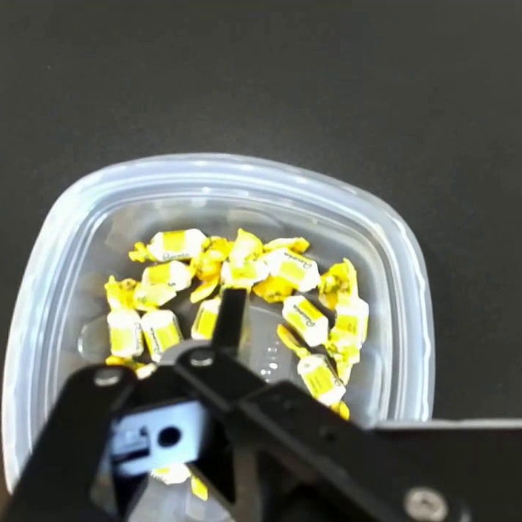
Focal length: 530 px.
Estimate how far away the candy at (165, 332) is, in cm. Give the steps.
Actual size: about 1.7 cm
Endpoints: (145, 339), (179, 329)
Apparent size = sqrt((179 - 145)^2 + (339 - 329)^2) = 35 px
Depth = focal length * actual size / apparent size = 530 * 1.7 / 35 = 25.7 cm
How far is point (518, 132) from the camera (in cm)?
25.1
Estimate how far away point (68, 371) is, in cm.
24.2
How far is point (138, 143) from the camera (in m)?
0.285
